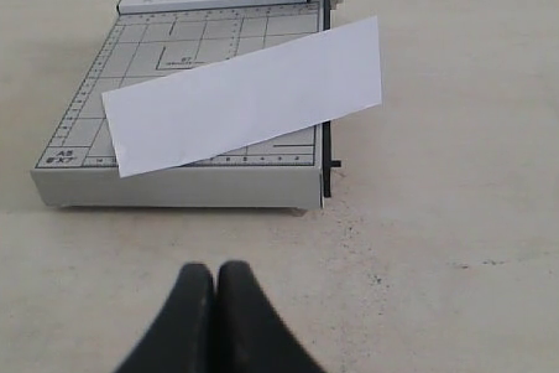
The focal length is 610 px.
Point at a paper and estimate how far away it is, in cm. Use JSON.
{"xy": [204, 112], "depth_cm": 39.4}
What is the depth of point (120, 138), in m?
0.385
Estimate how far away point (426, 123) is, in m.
0.414
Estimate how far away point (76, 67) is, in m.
0.546
